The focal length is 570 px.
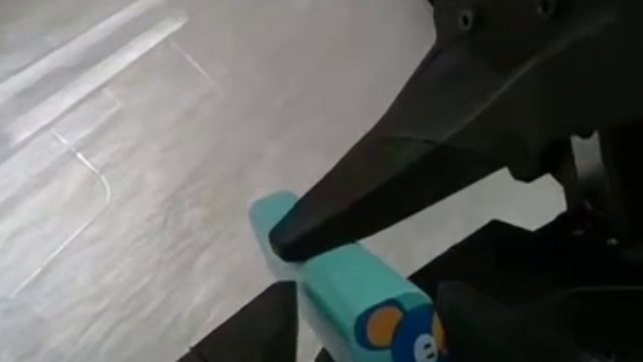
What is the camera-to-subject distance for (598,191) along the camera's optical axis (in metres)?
0.14

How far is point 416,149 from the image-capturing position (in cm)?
11.2

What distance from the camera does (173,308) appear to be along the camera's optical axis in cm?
26.1

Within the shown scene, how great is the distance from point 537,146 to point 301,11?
355mm

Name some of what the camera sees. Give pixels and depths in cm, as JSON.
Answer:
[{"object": "teal bar block", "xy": [367, 327], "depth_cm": 9.6}]

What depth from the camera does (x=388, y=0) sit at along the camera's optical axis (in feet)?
1.79

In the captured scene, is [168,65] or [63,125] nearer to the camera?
[63,125]

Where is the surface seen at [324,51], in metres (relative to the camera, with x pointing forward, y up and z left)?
(0.437, 0.098, -0.001)

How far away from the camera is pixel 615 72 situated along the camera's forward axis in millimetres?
108

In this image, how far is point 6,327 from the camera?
0.21 metres

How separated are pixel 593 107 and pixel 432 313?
0.167 feet

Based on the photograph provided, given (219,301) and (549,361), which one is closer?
(549,361)

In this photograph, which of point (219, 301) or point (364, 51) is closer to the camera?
point (219, 301)

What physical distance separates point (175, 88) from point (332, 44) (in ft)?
0.54

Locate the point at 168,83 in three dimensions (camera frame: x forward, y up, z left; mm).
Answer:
(320, 55, 87)

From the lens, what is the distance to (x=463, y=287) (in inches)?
3.95

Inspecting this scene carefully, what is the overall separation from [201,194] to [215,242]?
0.089 feet

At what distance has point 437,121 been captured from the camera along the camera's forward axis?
0.12m
